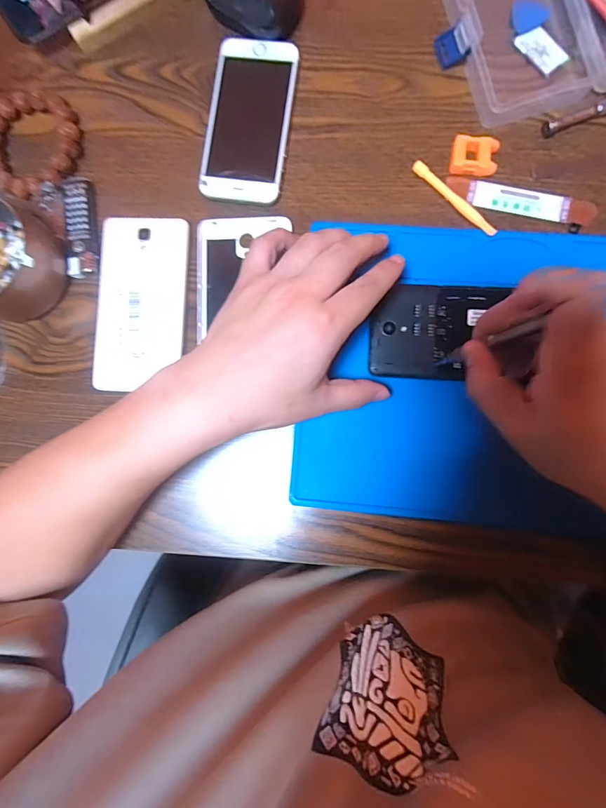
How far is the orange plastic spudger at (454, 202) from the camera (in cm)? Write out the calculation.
Edge pixels: (413, 163), (494, 235)
Actual span parallel to the image plane: about 8.6 cm
Span in pixels = sqrt((494 - 413)^2 + (235 - 163)^2) = 108 px
Focal length: about 400 px
Distance = focal length * actual span / span in pixels = 400 * 8.6 / 108 = 31.9 cm
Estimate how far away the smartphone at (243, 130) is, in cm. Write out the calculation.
Edge pixels: (261, 40), (236, 202)
Actual span parallel to the image plane: about 13.6 cm
Span in pixels = sqrt((261 - 236)^2 + (202 - 40)^2) = 164 px
Distance = focal length * actual span / span in pixels = 400 * 13.6 / 164 = 33.2 cm
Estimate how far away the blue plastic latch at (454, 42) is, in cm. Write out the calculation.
Edge pixels: (448, 28), (462, 64)
Actual span parallel to the image plane: about 3.1 cm
Span in pixels = sqrt((462 - 448)^2 + (64 - 28)^2) = 39 px
Distance = focal length * actual span / span in pixels = 400 * 3.1 / 39 = 31.8 cm
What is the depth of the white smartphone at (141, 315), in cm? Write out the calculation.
Edge pixels: (141, 218), (131, 392)
Actual span parallel to the image plane: about 14.3 cm
Span in pixels = sqrt((141 - 131)^2 + (392 - 218)^2) = 174 px
Distance = focal length * actual span / span in pixels = 400 * 14.3 / 174 = 32.9 cm
